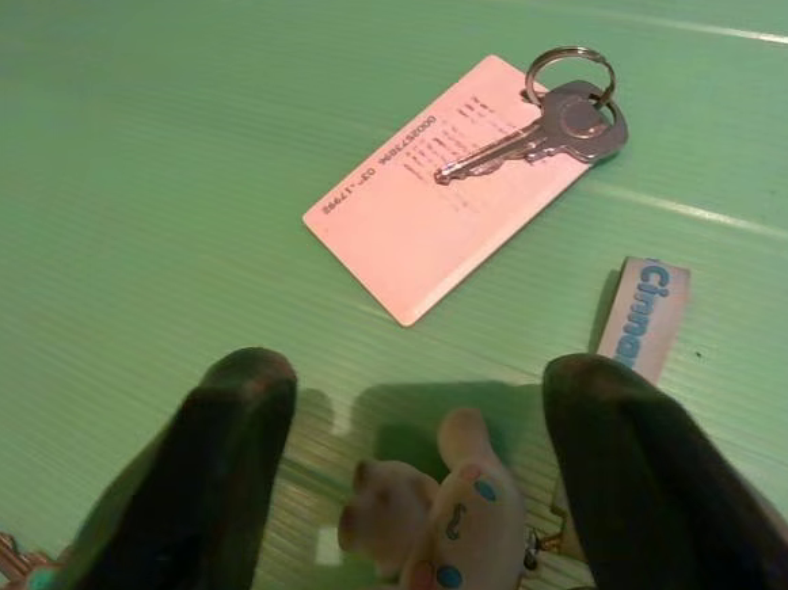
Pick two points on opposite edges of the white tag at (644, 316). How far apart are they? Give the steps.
True span: about 1.6 cm
Opposite edges: (611, 304), (678, 329)
Span in the image = sqrt((678 - 611)^2 + (329 - 304)^2) = 72 px
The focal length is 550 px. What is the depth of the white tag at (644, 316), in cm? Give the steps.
Distance from the camera = focal length * true span / span in the image = 550 * 1.6 / 72 = 12.2 cm
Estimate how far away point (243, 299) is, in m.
0.162
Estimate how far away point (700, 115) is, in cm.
14.9
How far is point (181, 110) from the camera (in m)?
0.193
